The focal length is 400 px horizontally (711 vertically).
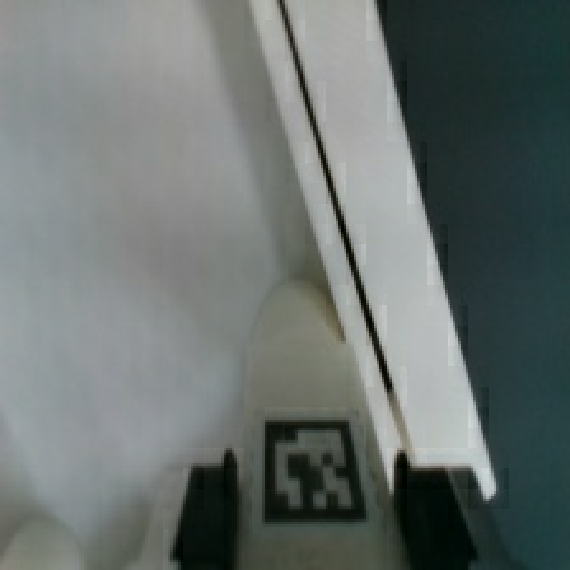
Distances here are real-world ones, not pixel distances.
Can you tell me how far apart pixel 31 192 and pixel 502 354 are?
17.4cm

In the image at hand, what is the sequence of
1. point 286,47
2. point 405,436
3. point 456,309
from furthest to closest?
1. point 456,309
2. point 405,436
3. point 286,47

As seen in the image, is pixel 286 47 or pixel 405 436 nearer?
pixel 286 47

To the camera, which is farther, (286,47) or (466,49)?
(466,49)

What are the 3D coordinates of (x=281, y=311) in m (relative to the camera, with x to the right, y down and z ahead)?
(-0.003, 0.006, 0.133)

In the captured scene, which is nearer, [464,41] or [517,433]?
[464,41]

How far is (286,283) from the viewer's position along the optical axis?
0.474 ft

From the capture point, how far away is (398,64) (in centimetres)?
13.4

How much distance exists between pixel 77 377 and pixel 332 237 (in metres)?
0.10

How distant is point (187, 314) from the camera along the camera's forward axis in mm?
148

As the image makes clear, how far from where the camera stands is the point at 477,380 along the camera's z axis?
15.5 cm

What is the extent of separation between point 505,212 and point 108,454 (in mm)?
157

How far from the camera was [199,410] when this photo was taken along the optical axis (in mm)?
154

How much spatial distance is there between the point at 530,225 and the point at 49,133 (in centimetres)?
16.8

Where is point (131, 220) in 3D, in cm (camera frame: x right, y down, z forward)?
(-5.5, -1.2, 14.1)

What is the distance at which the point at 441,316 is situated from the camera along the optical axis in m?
0.12

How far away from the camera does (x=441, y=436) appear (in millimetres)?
126

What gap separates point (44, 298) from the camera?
0.15 metres

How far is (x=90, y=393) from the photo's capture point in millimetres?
152

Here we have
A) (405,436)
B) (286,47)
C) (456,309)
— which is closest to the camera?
(286,47)

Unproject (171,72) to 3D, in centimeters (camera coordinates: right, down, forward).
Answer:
(-3.9, -3.9, 13.3)

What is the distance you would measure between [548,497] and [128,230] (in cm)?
17.4

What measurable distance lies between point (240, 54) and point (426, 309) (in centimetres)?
7.4
